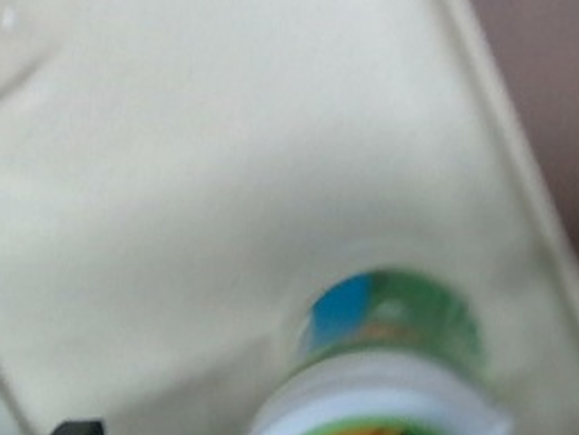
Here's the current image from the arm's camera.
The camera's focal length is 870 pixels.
### Estimate depth: the point at (x=118, y=246). In metres, please. Roughly is fine.
0.24 metres

### If you stretched a string from the point at (x=553, y=127) straight to the point at (x=237, y=1), how long would it be? In metres, please. Roughly is fine.
0.09 metres

### Find the distance between the point at (x=118, y=246) and the point at (x=257, y=384). In metres, please. Roughly is fine.
0.05 metres

### Compared with the point at (x=330, y=343), is the point at (x=215, y=129) closer to the camera?
no

### distance camera the point at (x=330, y=174)
In metres, please. Roughly is fine.
0.23 metres

### What's the spatial distance between the point at (x=330, y=343) and the point at (x=215, y=129)? In metres, please. Roughly is fine.
0.08 metres

